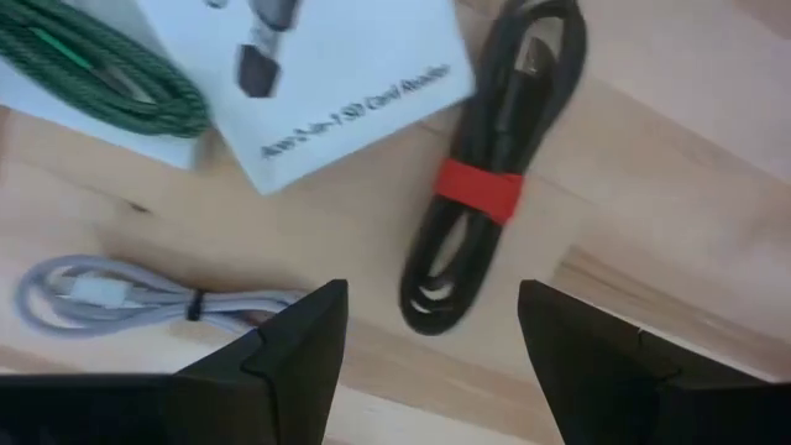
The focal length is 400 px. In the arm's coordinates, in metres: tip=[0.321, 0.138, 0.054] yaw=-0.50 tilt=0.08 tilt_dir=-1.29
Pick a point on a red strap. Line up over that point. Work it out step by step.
Red strap: pixel (487, 190)
Spot straight below the gripper: (416, 219)
Offset right in the image ≈ 0.024 m
Offset up in the image ≈ 0.014 m
Image right, in the arm's axes = (cos(yaw), sin(yaw)) = (cos(-0.50), sin(-0.50)) = (0.878, -0.479)
Image up, in the arm's axes = (-sin(yaw), cos(yaw)) = (0.479, 0.878)
Move = offset right × image right + offset up × image up = 0.024 × (0.878, -0.479) + 0.014 × (0.479, 0.878) = (0.028, 0.001) m
Target = tip + move = (0.321, 0.138) + (0.028, 0.001) = (0.349, 0.139) m
Distance to move = √(0.028² + 0.001²) = 0.028 m
Lined up before moving (within 0.02 m)? 0.028 ≥ 0.02, so no
